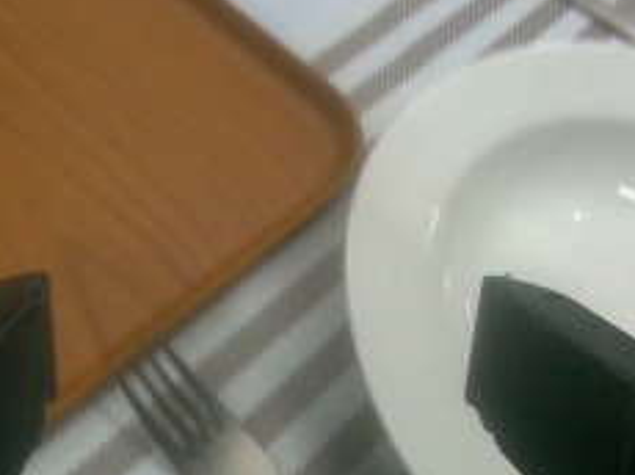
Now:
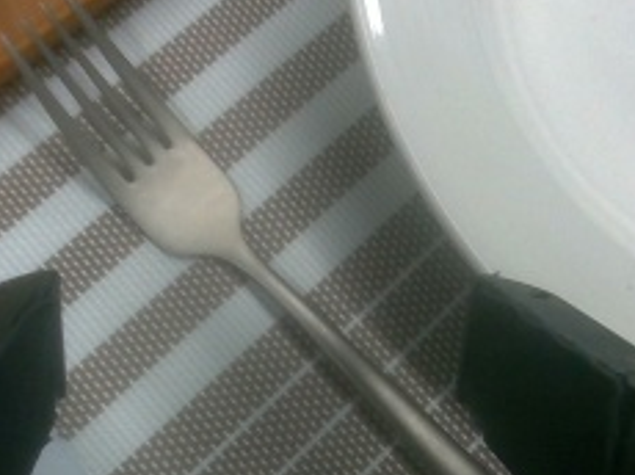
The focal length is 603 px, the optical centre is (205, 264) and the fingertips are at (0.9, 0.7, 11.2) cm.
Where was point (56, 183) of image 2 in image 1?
[135, 460]
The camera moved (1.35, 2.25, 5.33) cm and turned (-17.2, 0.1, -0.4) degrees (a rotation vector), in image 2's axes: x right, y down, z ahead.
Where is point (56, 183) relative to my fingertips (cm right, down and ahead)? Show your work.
Match in image 1: (135, 460)
Lens distortion: small
Corrected for the turn = (135, 460) rotated by (17.2, -0.1, 0.4) degrees = (137, 272)
Disparity in y = 272 - 183 = 89 px
Pixels from centre = 272 - 264 = 8 px
Depth = (focal length * move down - pixels from centre * move ahead) / disparity = (603 * 2.25 - 8 * 5.33) / 89 = (1356.75 - 42.64) / 89 = 1314.11 / 89 = 14.8 cm
Right of the camera = (x - centre x) * depth / focal length = (56 - 205) * 14.8 / 603 = -3.7 cm
Down from the camera = (y - centre y) * depth / focal length = (183 - 264) * 14.8 / 603 = -2.0 cm
From the fingertips = (right, down, depth) - fingertips = (-3.7, -2.0, 14.8) - (0.9, 0.7, 11.2) = (-4.6, -2.7, 3.6) cm
Between the fingers? no
